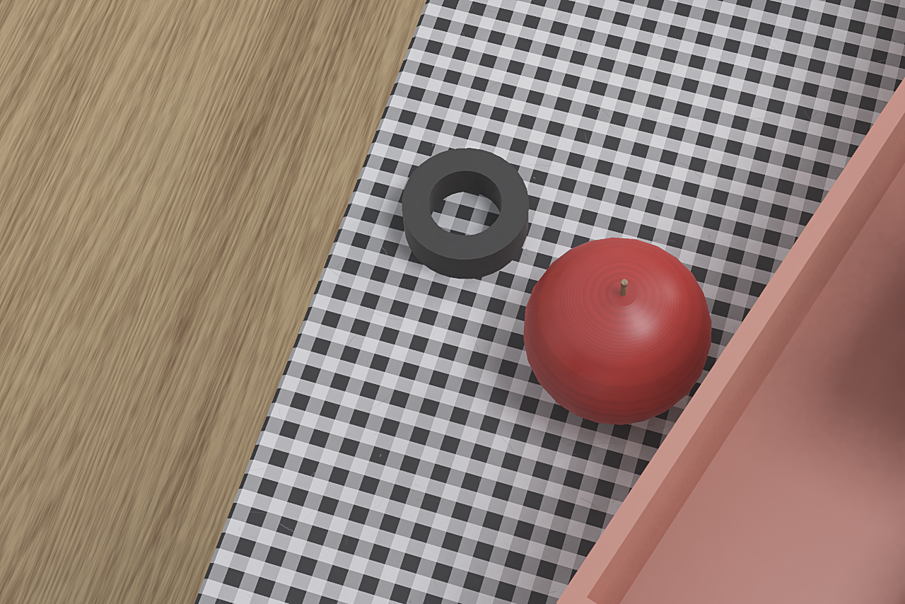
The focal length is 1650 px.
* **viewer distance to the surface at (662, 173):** 74.1 cm
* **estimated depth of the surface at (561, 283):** 64.8 cm
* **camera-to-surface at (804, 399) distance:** 68.9 cm
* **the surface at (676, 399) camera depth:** 65.7 cm
